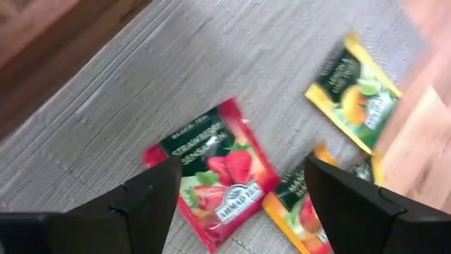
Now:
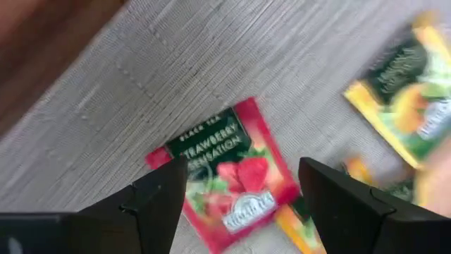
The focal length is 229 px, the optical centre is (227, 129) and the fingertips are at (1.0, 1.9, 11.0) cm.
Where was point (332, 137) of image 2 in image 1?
[301, 131]
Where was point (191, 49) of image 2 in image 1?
[179, 60]
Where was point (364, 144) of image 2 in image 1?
[326, 135]
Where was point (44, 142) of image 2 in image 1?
[43, 146]
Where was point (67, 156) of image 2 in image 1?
[65, 159]
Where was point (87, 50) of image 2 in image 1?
[90, 63]
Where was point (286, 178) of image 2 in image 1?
[268, 168]
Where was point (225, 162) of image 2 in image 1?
[213, 156]
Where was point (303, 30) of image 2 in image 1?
[266, 46]
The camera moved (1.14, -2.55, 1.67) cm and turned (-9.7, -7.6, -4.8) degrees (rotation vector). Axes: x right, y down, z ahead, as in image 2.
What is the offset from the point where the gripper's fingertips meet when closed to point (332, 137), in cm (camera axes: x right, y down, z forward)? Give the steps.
Same point in image 1: (301, 131)
Lens distortion: small
With the camera's turn undone = (301, 131) rotated by (9.7, 7.6, 4.8) degrees = (339, 99)
Parallax in y = 99 − 137 = -38 px
Pixels from centre = 99 − 129 = -30 px
Depth = (focal length × move down − pixels from centre × move ahead) ÷ parallax = (229 × (-2.55) − (-30) × 1.67) ÷ (-38) = (-583.95 − (-50.1)) ÷ (-38) = -533.85 ÷ (-38) = 14.0 cm
Right of the camera ≈ 6.6 cm
Down from the camera ≈ 0.6 cm
Offset = (right, down, depth) − fingertips = (6.6, 0.6, 14.0) − (1.0, 1.9, 11.0) = (5.6, -1.3, 3.0) cm
Would closing now pinch that exact spot? no
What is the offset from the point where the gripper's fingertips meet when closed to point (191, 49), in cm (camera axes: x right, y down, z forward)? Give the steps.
Same point in image 1: (179, 60)
Lens distortion: small
With the camera's turn undone = (179, 60) rotated by (9.7, 7.6, 4.8) degrees = (216, 14)
Parallax in y = 14 − 49 = -35 px
Pixels from centre = 14 − 129 = -115 px
Depth = (focal length × move down − pixels from centre × move ahead) ÷ parallax = (229 × (-2.55) − (-115) × 1.67) ÷ (-35) = (-583.95 − (-192.05)) ÷ (-35) = -391.9 ÷ (-35) = 11.2 cm
Right of the camera = (x − centre x) × depth ÷ focal length = (191 − 227) × 11.2 ÷ 229 = -1.8 cm
Down from the camera = (y − centre y) × depth ÷ focal length = (49 − 129) × 11.2 ÷ 229 = -3.9 cm
Offset = (right, down, depth) − fingertips = (-1.8, -3.9, 11.2) − (1.0, 1.9, 11.0) = (-2.8, -5.8, 0.2) cm
Would closing now pinch that exact spot? no
